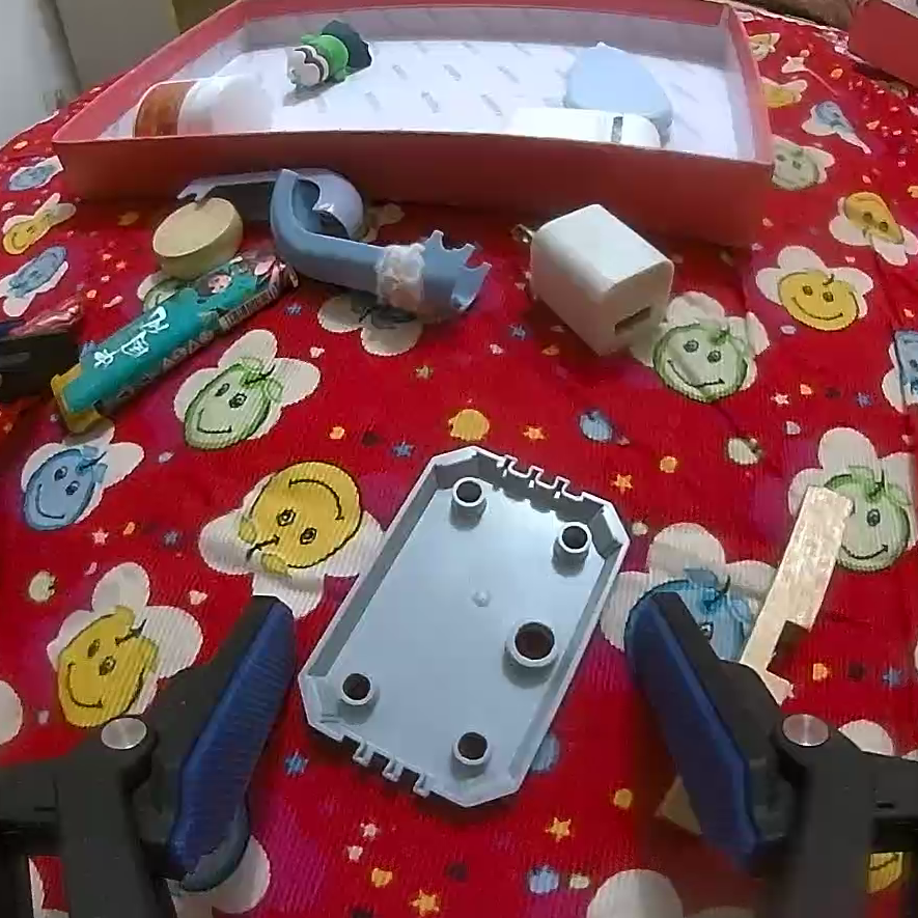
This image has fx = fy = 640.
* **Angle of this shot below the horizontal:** 56 deg
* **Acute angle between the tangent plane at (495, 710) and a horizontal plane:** 3 deg
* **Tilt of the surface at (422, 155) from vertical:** 8 deg
